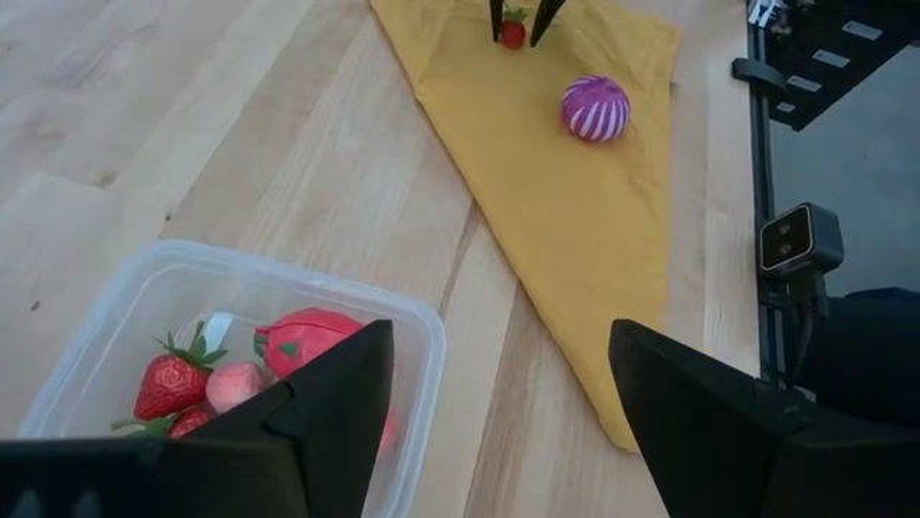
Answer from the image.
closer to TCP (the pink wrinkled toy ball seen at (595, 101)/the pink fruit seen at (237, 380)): the pink fruit
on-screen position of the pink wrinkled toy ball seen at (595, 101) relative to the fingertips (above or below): above
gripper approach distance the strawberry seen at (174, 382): 4.1 in
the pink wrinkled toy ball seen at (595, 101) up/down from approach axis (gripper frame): 2.0 in up
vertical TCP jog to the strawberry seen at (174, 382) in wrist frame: 3.2 in down
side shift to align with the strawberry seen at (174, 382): 6.2 in left
